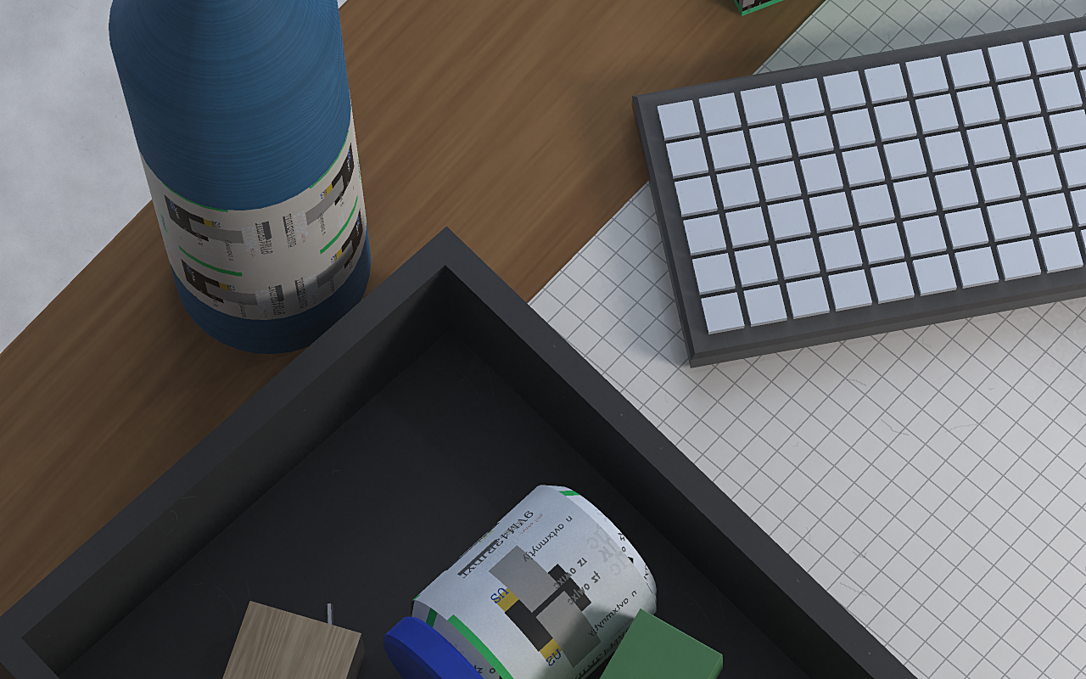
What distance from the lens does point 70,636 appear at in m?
1.400

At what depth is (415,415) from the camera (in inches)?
57.79

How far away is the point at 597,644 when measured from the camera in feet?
4.515

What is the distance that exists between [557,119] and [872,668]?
0.316 meters

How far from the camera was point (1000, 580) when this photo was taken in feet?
4.730

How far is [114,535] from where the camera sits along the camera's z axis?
1372 millimetres

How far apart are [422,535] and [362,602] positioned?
0.039 metres

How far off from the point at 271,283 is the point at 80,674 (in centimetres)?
18.5

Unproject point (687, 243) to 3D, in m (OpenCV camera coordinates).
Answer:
(0.064, -0.042, 1.485)

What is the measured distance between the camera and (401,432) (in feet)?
4.806

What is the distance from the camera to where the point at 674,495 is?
4.557 feet

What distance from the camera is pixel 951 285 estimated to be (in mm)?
1474

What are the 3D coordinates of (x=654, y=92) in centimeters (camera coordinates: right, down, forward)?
(5.0, -11.1, 151.4)

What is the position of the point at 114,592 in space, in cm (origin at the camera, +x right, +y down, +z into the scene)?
(-17.8, 10.5, 140.2)

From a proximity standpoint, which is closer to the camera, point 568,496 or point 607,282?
point 568,496

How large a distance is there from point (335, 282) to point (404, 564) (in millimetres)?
125

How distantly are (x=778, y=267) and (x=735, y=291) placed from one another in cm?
2.2

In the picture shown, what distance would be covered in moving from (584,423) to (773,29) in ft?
0.762

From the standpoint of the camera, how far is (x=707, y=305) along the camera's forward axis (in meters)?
1.471

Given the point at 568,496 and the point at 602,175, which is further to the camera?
the point at 602,175
